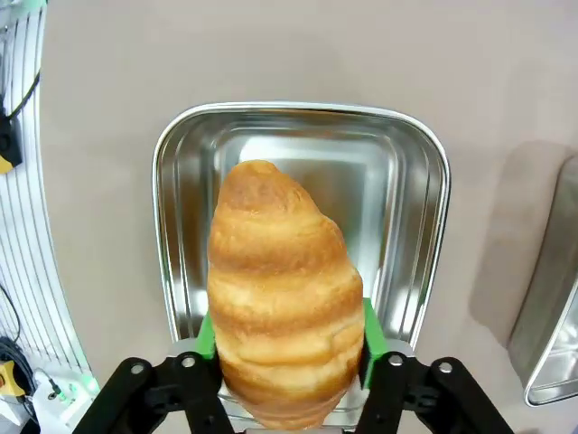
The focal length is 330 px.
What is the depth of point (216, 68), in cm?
17.0
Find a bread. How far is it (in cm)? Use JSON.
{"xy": [285, 288], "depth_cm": 9.7}
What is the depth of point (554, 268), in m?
0.16
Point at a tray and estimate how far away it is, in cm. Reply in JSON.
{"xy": [372, 166], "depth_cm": 17.5}
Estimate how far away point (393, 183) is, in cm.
17.5
